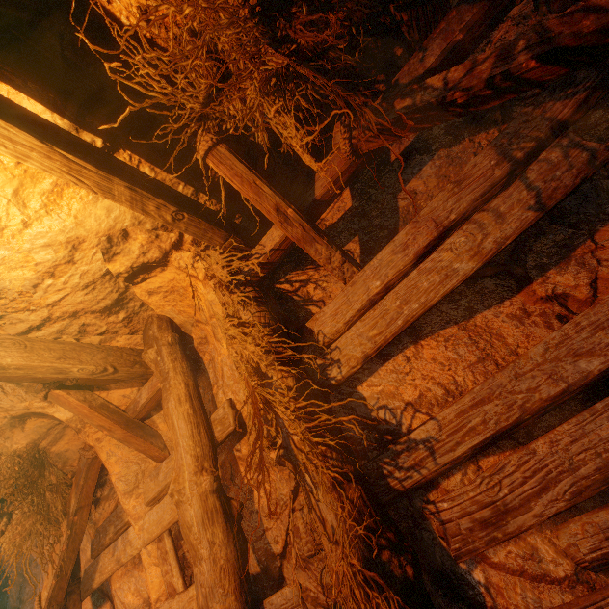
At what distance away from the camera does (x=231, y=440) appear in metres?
2.68

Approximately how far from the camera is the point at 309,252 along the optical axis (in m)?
2.18

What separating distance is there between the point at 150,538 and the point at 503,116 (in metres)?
4.47

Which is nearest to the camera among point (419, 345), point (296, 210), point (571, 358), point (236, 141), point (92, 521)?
point (571, 358)

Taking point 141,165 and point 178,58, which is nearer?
point 178,58

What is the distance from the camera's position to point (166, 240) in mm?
2627

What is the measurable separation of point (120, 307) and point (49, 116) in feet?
5.43

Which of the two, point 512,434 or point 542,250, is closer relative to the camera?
point 512,434

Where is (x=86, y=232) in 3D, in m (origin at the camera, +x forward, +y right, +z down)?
(2.24, -1.59, -0.52)

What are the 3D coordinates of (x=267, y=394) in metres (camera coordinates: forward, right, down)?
(1.76, -0.21, 0.51)

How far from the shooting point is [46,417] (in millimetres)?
3349

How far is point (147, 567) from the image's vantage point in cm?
281

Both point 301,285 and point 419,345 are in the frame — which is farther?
point 301,285

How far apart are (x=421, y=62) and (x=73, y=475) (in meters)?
5.00

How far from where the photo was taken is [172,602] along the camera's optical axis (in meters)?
2.46

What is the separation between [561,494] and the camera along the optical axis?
4.26 ft

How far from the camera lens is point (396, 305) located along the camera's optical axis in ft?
6.24

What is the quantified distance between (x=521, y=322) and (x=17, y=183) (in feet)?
10.1

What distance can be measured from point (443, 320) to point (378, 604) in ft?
4.79

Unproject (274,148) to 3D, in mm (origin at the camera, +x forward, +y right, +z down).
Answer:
(2433, -240, -1231)

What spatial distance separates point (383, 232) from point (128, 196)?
1846mm

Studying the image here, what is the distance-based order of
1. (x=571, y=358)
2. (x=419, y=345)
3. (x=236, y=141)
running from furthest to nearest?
(x=236, y=141)
(x=419, y=345)
(x=571, y=358)

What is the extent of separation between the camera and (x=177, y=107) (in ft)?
5.76
